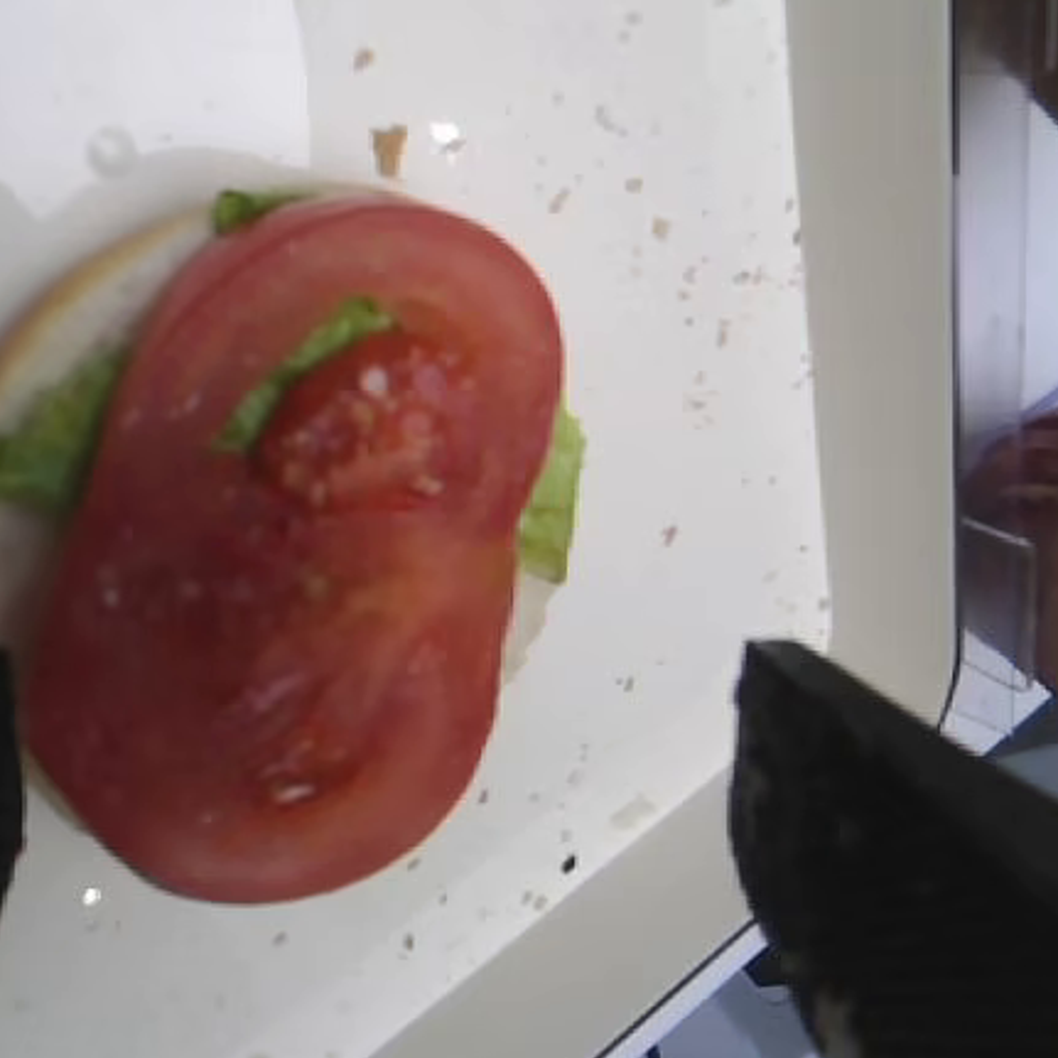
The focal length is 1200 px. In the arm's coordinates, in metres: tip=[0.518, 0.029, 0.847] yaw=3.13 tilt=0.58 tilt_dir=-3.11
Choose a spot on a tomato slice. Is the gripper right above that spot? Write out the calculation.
Tomato slice: at (308, 546)
Spot straight below the gripper: (254, 624)
Gap right in the picture ≈ 0.008 m
Gap up in the picture ≈ 0.008 m
Picture right, in the arm's axes = (cos(yaw), sin(yaw)) = (cos(3.13), sin(3.13)) = (-1.000, 0.012)
Picture up, in the arm's axes = (-sin(yaw), cos(yaw)) = (-0.012, -1.000)
Move = gap right * picture right + gap up * picture up = 0.008 * (-1.000, 0.012) + 0.008 * (-0.012, -1.000) = (-0.008, -0.008) m
Goal = tip + move = (0.518, 0.029) + (-0.008, -0.008) = (0.510, 0.021) m
Distance to move = sqrt((-0.008)^2 + (-0.008)^2) = 0.011 m
Lined up (within 0.02 m)? 0.011 < 0.02, so yes
